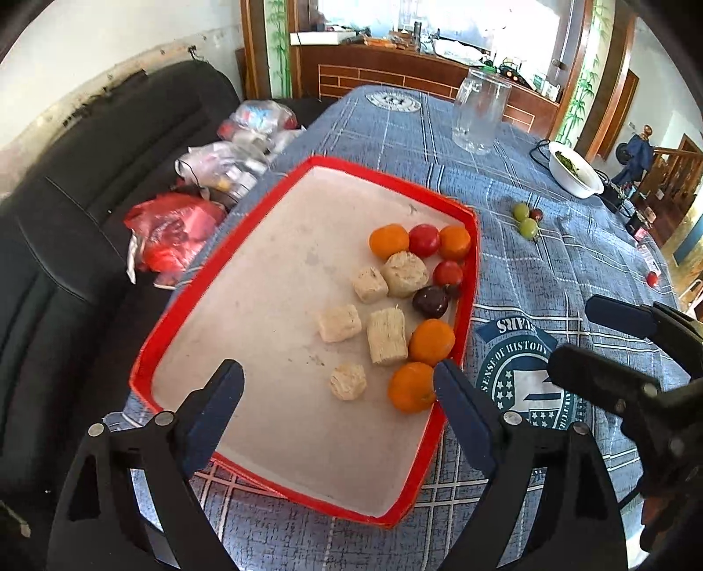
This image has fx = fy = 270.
(1) Estimate how far from the lens the dark plum at (431, 302) is. I need it in cm. No need to be exact.
Solution: Around 20 cm
(2) Estimate how far from the lens the red-rimmed tray at (211, 272) is. I need it in cm. No need to be exact.
Solution: Around 21 cm
(3) Estimate how far from the lens the spot at pixel (369, 261) is. I need it in cm. No need to be exact.
Solution: Around 24 cm
(4) Estimate how far from the lens the spot at pixel (340, 215) is. I need it in cm. No need to be exact.
Solution: Around 27 cm
(5) Estimate how far from the lens the spot at pixel (215, 244) is. I need it in cm. No need to be exact.
Solution: Around 24 cm
(6) Estimate how far from the lens the spot at pixel (298, 233) is. I need it in cm. No need to be exact.
Solution: Around 26 cm
(7) Depth estimate for the spot at pixel (412, 469), please. I need it in cm. No need to be exact.
Solution: Around 14 cm
(8) Tell me which of the spot at pixel (182, 260) and the spot at pixel (463, 486) sits nearer to the lens.
Solution: The spot at pixel (463, 486)
